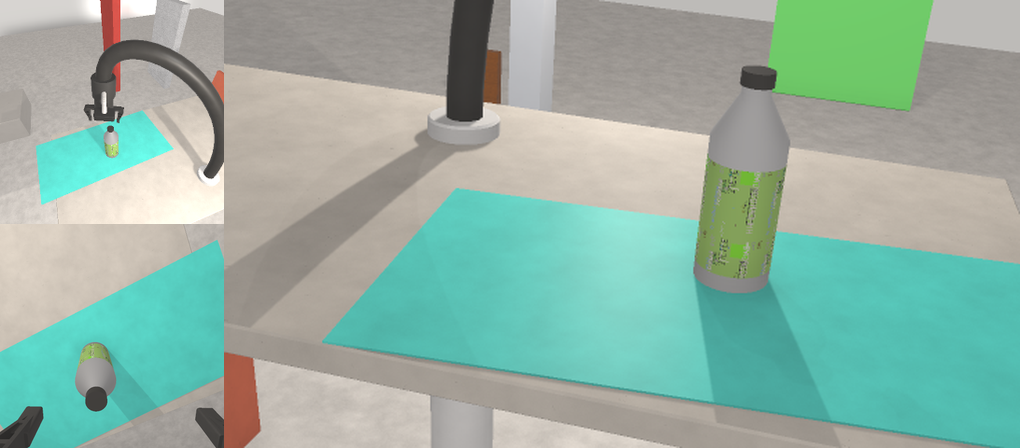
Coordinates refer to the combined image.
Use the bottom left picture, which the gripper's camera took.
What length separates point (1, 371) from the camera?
0.403m

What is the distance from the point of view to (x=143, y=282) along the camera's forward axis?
39.8 cm

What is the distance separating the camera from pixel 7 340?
1.286 feet

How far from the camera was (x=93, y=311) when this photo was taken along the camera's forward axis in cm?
39.9

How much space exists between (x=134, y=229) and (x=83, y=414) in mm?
465

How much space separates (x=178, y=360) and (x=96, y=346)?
21.9 cm

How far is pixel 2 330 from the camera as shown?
0.386 meters

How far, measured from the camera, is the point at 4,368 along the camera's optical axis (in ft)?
1.321

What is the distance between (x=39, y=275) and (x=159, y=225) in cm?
28.9

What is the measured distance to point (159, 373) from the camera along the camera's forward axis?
449 millimetres

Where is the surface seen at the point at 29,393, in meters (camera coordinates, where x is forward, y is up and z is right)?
(0.422, -0.146, -0.208)

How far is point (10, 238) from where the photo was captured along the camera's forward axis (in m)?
0.350

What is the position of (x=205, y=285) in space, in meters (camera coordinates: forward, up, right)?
(0.416, 0.120, 0.220)
